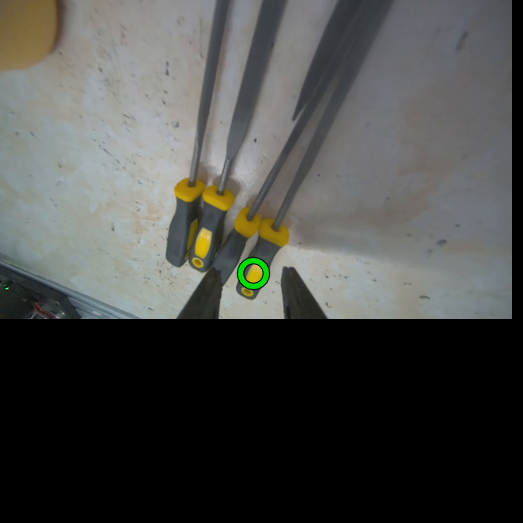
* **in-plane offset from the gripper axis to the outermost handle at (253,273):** 0.0 centimeters to the left, 1.0 centimeters down.
